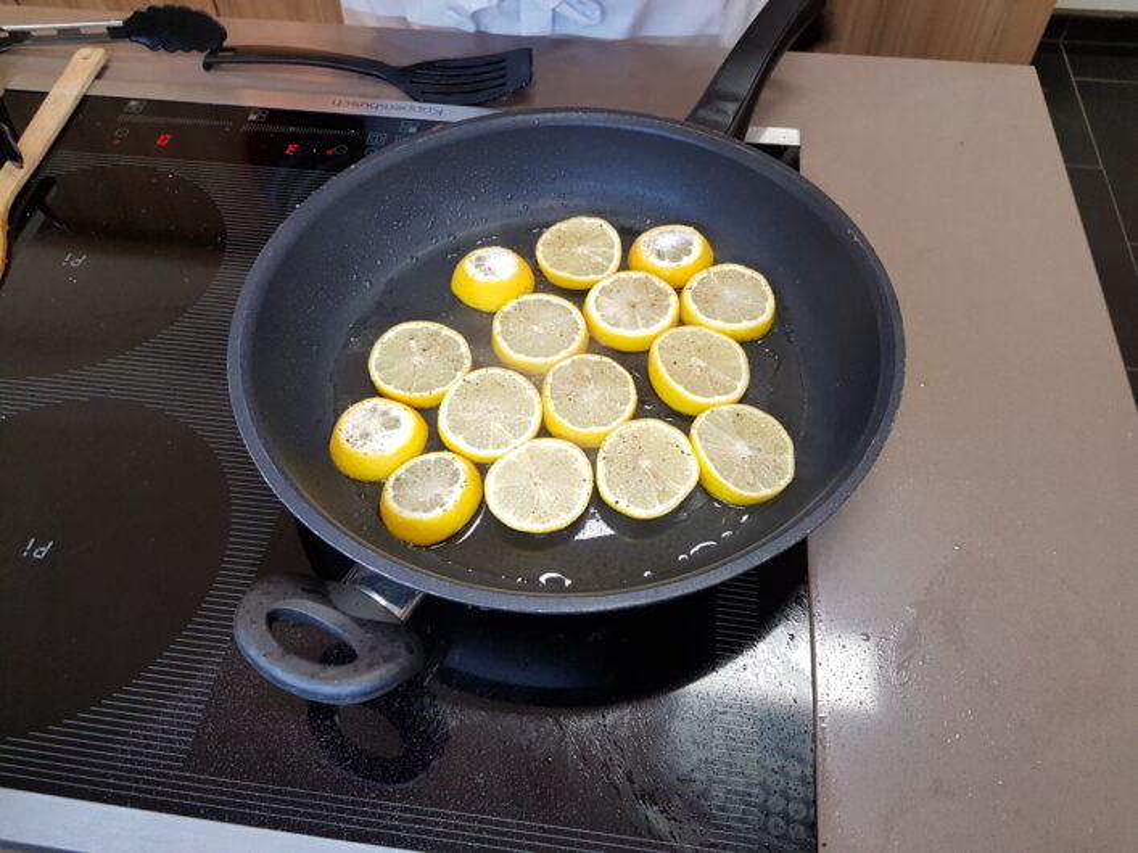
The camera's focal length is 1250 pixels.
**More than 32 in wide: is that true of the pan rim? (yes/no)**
No

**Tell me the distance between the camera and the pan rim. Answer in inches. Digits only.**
24.3

